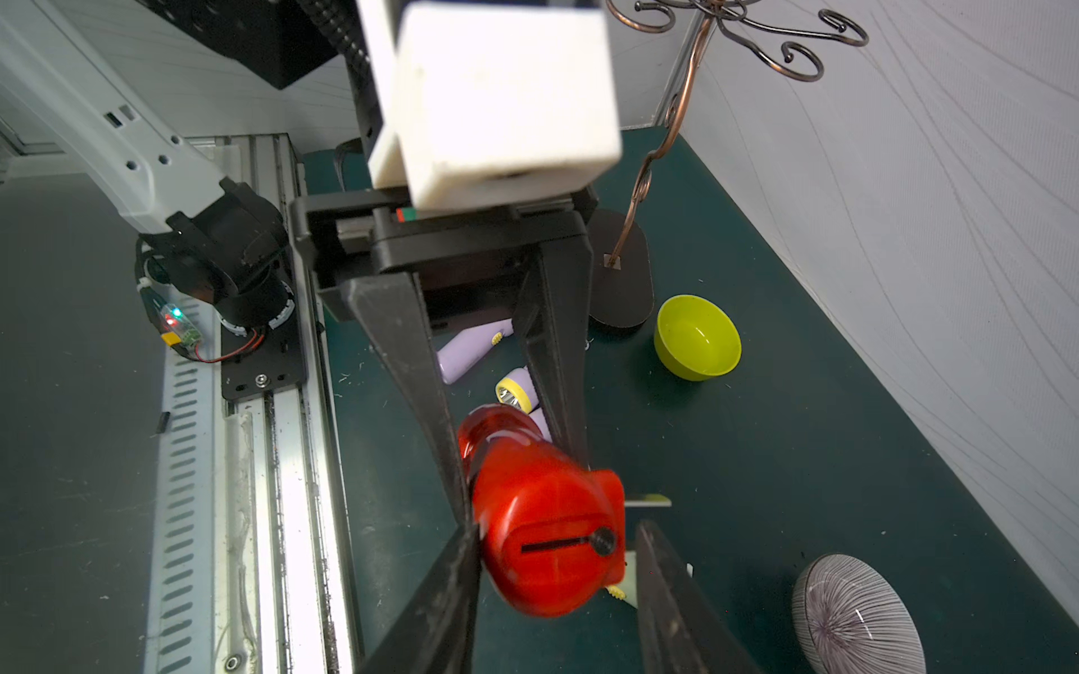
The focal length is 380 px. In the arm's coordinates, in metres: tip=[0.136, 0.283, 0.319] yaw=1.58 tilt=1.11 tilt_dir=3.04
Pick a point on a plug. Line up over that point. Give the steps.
Plug: at (561, 548)
Spot straight below the gripper: (554, 544)
Offset right in the picture ~ 0.002 m
Offset up in the picture ~ -0.001 m
Picture right, in the arm's axes = (cos(yaw), sin(yaw)) = (cos(1.58), sin(1.58)) = (-0.009, 1.000)
Picture up, in the arm's axes = (-sin(yaw), cos(yaw)) = (-1.000, -0.009)
Move = offset right * picture right + offset up * picture up = 0.002 * (-0.009, 1.000) + (-0.001) * (-1.000, -0.009) = (0.001, 0.002) m
Target = tip + move = (0.136, 0.283) + (0.001, 0.002) = (0.137, 0.285) m
Length of the move = sqrt(0.001**2 + 0.002**2) = 0.002 m
Already lined up (within 0.02 m)? 0.002 < 0.02, so yes
